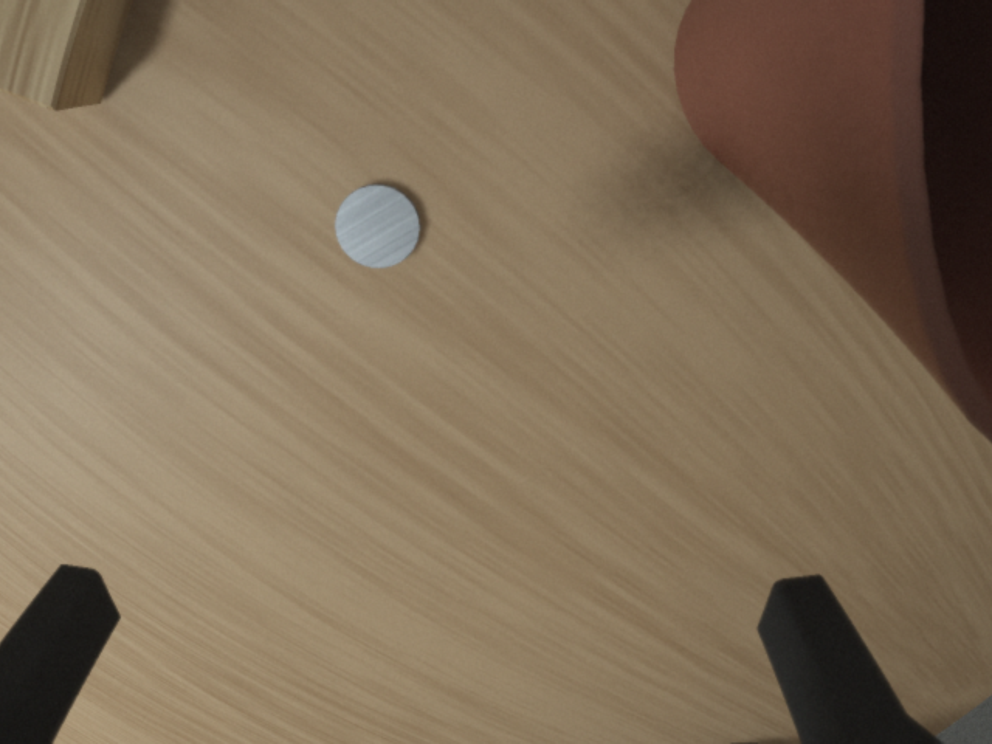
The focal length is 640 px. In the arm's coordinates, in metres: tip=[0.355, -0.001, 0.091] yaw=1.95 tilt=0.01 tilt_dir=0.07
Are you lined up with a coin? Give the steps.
Coin: pixel (377, 225)
Going straight down, the gripper lands at: (454, 347)
Error right in the picture ≈ -0.018 m
Error up in the picture ≈ 0.033 m
Picture right, in the arm's axes = (cos(yaw), sin(yaw)) = (cos(1.95), sin(1.95)) = (-0.370, 0.929)
Picture up, in the arm's axes = (-sin(yaw), cos(yaw)) = (-0.929, -0.370)
Move = error right × picture right + error up × picture up = -0.018 × (-0.370, 0.929) + 0.033 × (-0.929, -0.370) = (-0.024, -0.029) m
Target = tip + move = (0.355, -0.001) + (-0.024, -0.029) = (0.331, -0.030) m
Distance to move = √((-0.024)² + (-0.029)²) = 0.038 m
Lined up (within 0.02 m)? 0.038 ≥ 0.02, so no
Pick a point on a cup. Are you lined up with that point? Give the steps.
Cup: pixel (991, 185)
Going straight down, the gripper lands at: (454, 347)
Error right in the picture ≈ 0.109 m
Error up in the picture ≈ 0.058 m
Picture right, in the arm's axes = (cos(yaw), sin(yaw)) = (cos(1.95), sin(1.95)) = (-0.370, 0.929)
Picture up, in the arm's axes = (-sin(yaw), cos(yaw)) = (-0.929, -0.370)
Move = error right × picture right + error up × picture up = 0.109 × (-0.370, 0.929) + 0.058 × (-0.929, -0.370) = (-0.094, 0.080) m
Target = tip + move = (0.355, -0.001) + (-0.094, 0.080) = (0.261, 0.079) m
Distance to move = √((-0.094)² + 0.080²) = 0.123 m
Lined up (within 0.02 m)? 0.123 ≥ 0.02, so no
